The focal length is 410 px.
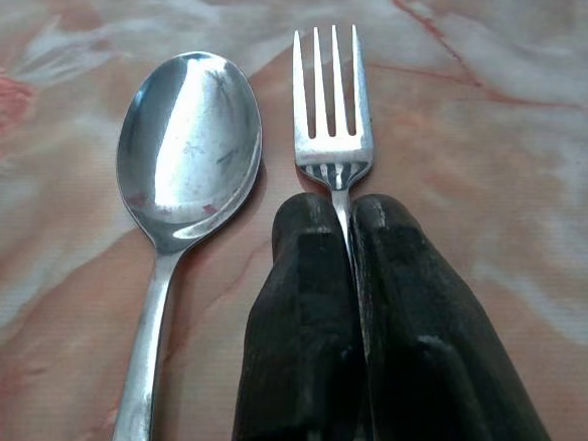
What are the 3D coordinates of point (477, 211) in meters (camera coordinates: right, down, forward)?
(0.052, -0.002, 0.116)

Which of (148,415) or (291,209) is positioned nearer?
(148,415)

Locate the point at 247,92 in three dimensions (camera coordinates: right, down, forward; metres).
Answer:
(-0.015, -0.042, 0.135)

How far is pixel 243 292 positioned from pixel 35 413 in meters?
0.053

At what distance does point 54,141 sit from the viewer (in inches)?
5.38

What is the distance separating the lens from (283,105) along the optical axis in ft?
0.469

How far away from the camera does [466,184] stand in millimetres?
121

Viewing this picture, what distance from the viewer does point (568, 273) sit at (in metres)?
0.105

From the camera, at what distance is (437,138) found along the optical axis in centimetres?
13.1

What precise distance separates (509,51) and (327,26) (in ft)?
0.232

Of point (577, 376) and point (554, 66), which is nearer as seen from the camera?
point (577, 376)

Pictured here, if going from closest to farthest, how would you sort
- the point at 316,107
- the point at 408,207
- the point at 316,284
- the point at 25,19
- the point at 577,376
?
the point at 316,284 < the point at 577,376 < the point at 408,207 < the point at 316,107 < the point at 25,19

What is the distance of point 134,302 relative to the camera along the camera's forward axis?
0.103 meters

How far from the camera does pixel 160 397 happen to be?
3.51 inches

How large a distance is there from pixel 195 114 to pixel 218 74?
0.018 meters

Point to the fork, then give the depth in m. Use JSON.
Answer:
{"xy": [334, 151], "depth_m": 0.131}

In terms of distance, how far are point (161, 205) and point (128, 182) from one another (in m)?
0.013

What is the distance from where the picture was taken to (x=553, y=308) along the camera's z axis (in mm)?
100
